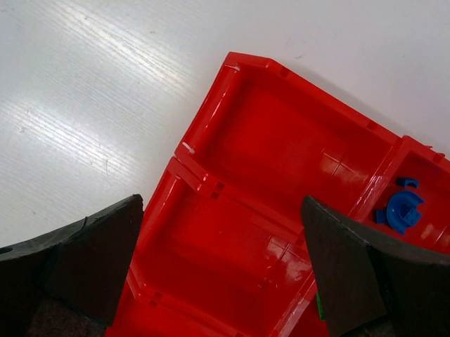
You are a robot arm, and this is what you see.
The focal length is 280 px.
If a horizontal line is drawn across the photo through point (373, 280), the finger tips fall above it.
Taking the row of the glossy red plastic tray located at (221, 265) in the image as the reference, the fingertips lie above it.
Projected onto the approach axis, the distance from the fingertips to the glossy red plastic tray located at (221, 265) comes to 0.041 metres.
